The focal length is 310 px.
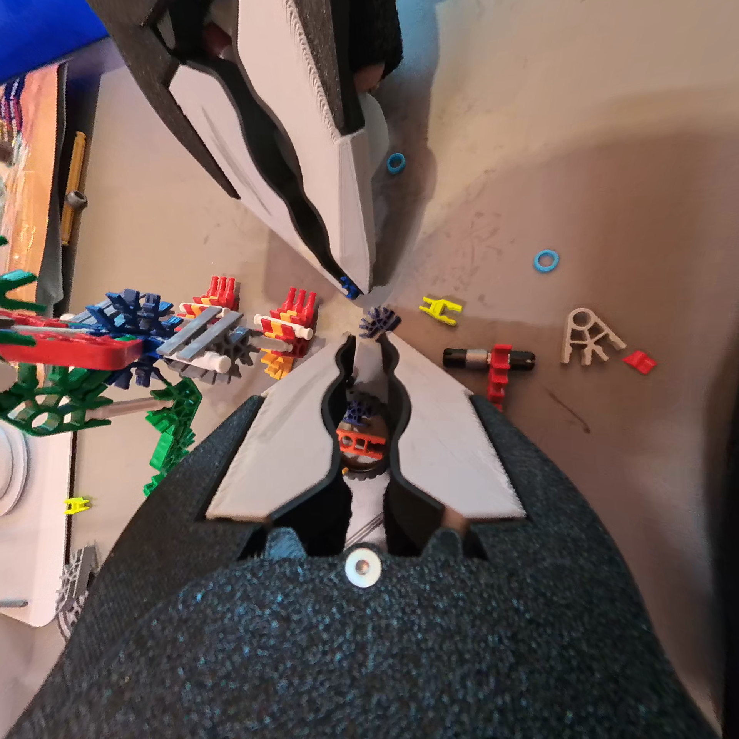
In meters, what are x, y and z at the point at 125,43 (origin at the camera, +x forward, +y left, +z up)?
(0.109, 0.085, 0.114)

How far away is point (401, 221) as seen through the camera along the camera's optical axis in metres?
0.161

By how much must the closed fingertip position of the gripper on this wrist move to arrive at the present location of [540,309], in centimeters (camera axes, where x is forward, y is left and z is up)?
(-1.2, -7.7, 1.1)

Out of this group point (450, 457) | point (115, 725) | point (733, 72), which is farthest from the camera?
point (733, 72)

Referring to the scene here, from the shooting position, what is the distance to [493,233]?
147 millimetres

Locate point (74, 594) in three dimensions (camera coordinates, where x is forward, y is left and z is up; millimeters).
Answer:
(200, 190, -145)

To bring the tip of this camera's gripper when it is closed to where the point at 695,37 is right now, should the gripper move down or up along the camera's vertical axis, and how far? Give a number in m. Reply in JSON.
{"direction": "up", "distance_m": 0.119}

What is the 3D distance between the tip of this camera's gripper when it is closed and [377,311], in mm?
18

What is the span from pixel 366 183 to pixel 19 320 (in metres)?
0.123

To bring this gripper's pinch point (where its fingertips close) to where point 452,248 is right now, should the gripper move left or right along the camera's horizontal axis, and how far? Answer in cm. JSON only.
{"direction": "right", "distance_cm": 4.0}

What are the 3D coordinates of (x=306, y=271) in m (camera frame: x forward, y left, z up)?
(0.176, 0.036, 0.056)

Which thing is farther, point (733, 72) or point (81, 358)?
point (733, 72)

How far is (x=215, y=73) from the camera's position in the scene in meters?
0.103

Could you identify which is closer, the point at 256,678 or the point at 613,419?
the point at 256,678

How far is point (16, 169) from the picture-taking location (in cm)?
23.5

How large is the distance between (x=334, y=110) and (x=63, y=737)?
0.137 meters

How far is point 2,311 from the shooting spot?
9.1 cm

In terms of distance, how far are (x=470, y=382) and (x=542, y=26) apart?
0.169 metres

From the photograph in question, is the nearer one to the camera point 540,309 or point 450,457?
point 450,457

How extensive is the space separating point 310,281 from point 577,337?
0.443 feet

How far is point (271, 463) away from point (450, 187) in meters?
0.152

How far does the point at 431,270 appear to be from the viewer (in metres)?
0.155

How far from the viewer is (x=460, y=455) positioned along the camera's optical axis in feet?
0.248

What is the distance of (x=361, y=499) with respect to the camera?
0.525 ft

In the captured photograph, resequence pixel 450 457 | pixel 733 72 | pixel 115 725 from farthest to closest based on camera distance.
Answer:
pixel 733 72, pixel 450 457, pixel 115 725

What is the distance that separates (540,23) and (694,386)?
0.576ft

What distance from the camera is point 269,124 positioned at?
12.3 centimetres
